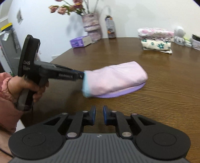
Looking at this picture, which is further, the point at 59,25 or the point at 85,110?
the point at 59,25

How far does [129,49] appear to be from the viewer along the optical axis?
421 millimetres

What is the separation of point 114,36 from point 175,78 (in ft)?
1.890

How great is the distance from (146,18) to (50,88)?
28.66 inches

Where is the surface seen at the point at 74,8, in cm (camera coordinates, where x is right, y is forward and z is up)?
(-19.3, 52.5, 58.6)

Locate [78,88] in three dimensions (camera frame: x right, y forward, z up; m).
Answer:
(-0.063, 0.270, -0.011)

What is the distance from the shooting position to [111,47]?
488 millimetres

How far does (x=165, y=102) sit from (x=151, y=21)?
62.3 cm

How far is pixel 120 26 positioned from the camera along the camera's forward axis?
0.618 metres

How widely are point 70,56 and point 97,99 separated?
0.400m

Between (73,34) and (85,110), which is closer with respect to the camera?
(85,110)

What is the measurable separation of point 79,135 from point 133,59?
339 millimetres

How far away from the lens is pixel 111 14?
580 mm

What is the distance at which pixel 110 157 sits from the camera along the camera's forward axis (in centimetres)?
3.8

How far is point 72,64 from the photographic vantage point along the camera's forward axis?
42.2cm

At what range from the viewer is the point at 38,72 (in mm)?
158

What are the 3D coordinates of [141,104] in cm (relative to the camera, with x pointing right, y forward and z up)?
(8.8, 18.1, -4.2)

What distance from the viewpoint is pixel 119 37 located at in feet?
2.167

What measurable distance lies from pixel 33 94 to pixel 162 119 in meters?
0.276

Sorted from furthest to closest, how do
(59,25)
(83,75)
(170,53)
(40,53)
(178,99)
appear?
(40,53), (59,25), (170,53), (83,75), (178,99)

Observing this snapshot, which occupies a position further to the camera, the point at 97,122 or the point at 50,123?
the point at 97,122

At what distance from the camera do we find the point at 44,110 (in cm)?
22.8

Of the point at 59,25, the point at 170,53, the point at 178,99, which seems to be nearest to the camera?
the point at 178,99
